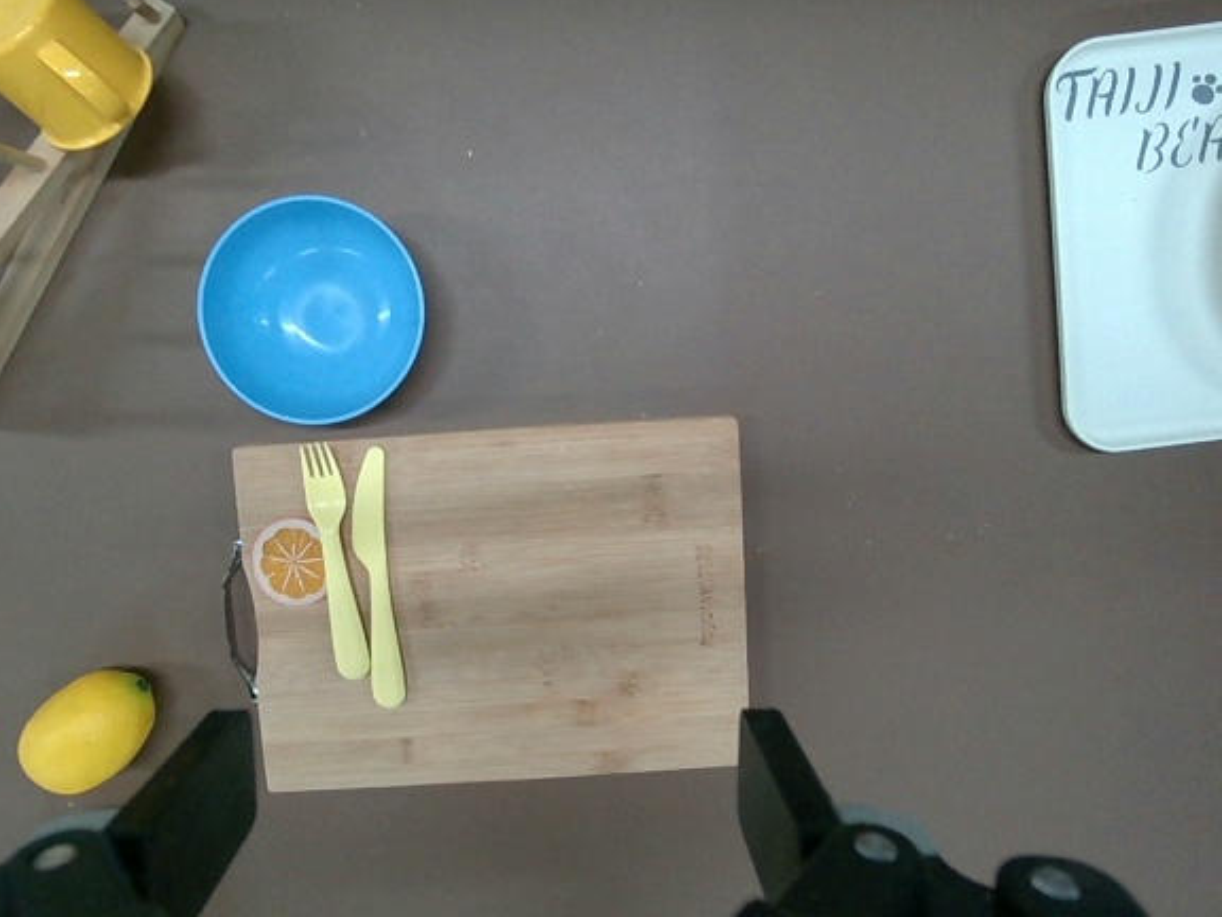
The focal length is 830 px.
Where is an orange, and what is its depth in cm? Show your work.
Pixel: (285, 561)
Edges: (289, 518), (289, 603)
Span in the image = 603 − 518 = 85 px
Real span ≈ 5.7 cm
Depth = focal length × real span ÷ span in the image = 830 × 5.7 ÷ 85 = 55.7 cm
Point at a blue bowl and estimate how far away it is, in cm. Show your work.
Pixel: (310, 289)
Edges: (310, 196), (310, 423)
Span in the image = 423 − 196 = 227 px
Real span ≈ 13.5 cm
Depth = focal length × real span ÷ span in the image = 830 × 13.5 ÷ 227 = 49.4 cm
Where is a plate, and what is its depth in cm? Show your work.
Pixel: (1129, 100)
Edges: (1132, 35), (1132, 448)
Span in the image = 448 − 35 = 413 px
Real span ≈ 26.6 cm
Depth = focal length × real span ÷ span in the image = 830 × 26.6 ÷ 413 = 53.5 cm
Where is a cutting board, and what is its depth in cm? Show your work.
Pixel: (569, 561)
Edges: (257, 619), (742, 590)
Span in the image = √((742 − 257)² + (619 − 590)²) = 486 px
Real span ≈ 32.1 cm
Depth = focal length × real span ÷ span in the image = 830 × 32.1 ÷ 486 = 54.8 cm
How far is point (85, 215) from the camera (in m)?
0.532
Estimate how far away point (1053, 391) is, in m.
0.542
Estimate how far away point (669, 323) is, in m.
0.538
